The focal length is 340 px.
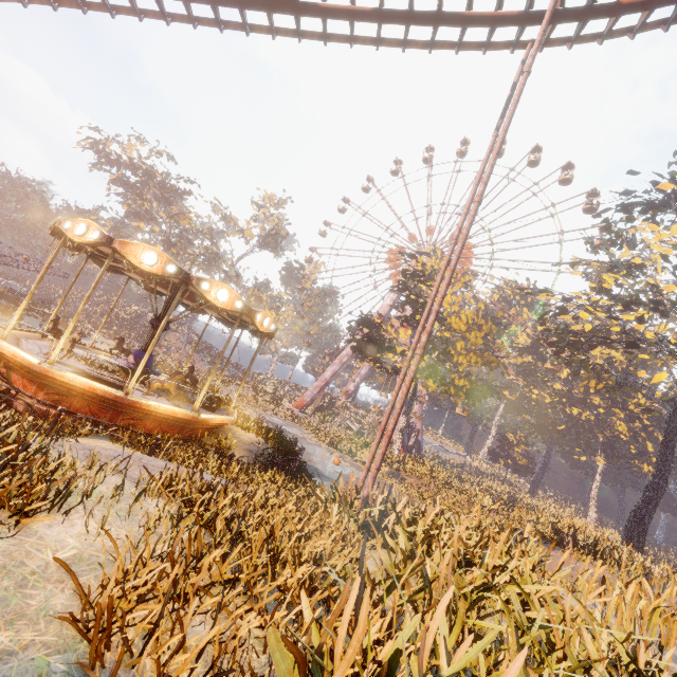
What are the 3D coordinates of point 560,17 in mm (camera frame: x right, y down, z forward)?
(6639, -9618, 10141)

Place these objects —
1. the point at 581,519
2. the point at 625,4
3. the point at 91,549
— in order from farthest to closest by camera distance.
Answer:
the point at 581,519 > the point at 625,4 > the point at 91,549

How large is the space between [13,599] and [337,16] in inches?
577

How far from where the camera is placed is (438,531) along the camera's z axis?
638 centimetres

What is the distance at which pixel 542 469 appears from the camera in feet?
173

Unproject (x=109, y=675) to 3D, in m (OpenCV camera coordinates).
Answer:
(-1.43, 2.10, 2.11)

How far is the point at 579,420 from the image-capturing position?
46.0 metres

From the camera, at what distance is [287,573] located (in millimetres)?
3674

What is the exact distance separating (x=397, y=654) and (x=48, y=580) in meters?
2.67

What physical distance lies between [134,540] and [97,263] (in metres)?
13.5

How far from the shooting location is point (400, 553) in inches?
183

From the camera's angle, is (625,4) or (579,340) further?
(579,340)

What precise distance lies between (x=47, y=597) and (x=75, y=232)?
30.9ft

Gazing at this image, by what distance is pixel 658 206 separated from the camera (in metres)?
25.1

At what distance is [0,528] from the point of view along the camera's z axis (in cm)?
291

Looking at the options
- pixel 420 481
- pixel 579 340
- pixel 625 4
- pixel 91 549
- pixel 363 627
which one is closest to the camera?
pixel 363 627

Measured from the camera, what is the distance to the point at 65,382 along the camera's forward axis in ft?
27.6

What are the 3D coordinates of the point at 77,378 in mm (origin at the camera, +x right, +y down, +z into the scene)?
(-6463, 983, 8391)

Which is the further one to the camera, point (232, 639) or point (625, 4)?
point (625, 4)

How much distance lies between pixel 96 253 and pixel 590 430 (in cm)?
5634

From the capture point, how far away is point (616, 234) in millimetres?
27984

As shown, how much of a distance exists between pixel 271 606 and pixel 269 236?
65.8 meters

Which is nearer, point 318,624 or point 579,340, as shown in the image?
point 318,624
